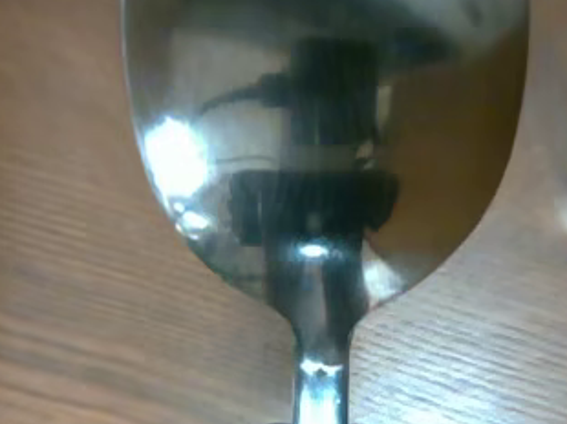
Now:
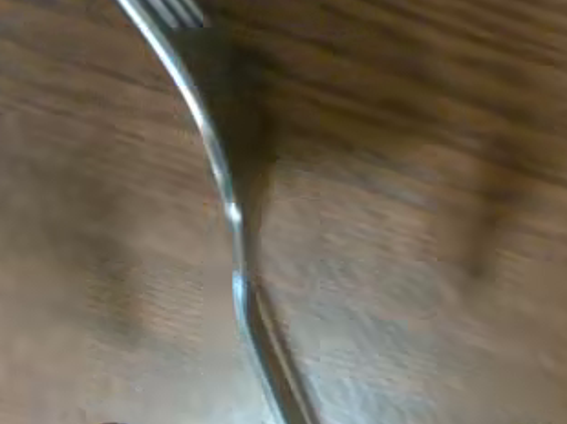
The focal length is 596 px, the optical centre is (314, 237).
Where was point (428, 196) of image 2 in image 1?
out of view
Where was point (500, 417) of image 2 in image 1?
out of view
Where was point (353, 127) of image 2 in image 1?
out of view
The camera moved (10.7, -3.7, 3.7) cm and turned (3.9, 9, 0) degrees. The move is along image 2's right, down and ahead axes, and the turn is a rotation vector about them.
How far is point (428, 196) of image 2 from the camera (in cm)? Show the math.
Same point in image 1: out of view, so can't triangulate
Estimated depth ≈ 11.1 cm
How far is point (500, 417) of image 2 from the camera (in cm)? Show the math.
Same point in image 1: out of view, so can't triangulate
Estimated depth ≈ 12.7 cm
